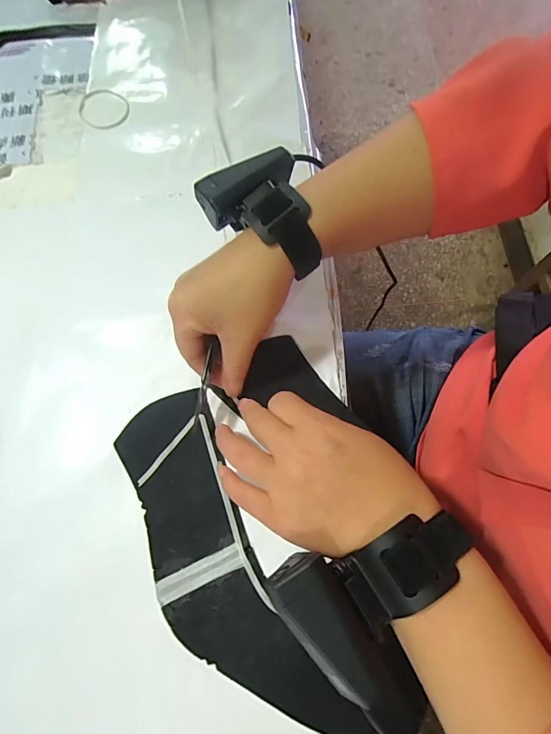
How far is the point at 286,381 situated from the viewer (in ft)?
1.00

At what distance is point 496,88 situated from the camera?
0.22m

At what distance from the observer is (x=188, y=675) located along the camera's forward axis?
0.24 metres

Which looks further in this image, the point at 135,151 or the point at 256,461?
the point at 135,151

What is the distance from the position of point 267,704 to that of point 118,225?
0.40 meters

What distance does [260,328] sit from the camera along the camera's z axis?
263mm

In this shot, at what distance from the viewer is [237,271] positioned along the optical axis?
24.7cm

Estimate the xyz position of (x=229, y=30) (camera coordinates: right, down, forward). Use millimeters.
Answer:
(-55, -405, 456)

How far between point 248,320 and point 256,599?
18.6cm

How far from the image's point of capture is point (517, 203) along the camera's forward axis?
264 millimetres

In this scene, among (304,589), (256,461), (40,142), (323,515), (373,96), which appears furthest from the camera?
(373,96)

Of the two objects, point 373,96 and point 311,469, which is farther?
point 373,96

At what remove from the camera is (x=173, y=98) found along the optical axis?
16.40 inches

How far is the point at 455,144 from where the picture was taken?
0.23 meters

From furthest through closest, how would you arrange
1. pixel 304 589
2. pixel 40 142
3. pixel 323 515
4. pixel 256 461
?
1. pixel 40 142
2. pixel 256 461
3. pixel 323 515
4. pixel 304 589

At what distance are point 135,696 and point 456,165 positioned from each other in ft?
1.26

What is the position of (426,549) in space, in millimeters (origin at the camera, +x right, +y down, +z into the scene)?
(74, 89, 184)

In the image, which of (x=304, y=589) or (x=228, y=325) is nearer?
(x=304, y=589)

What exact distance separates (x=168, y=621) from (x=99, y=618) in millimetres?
46

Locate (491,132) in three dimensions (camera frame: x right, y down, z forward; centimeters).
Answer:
(12.8, -13.9, 22.4)

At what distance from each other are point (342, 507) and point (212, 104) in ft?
1.41

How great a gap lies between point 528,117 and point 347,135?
115.7 cm

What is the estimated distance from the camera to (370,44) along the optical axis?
1.20 metres
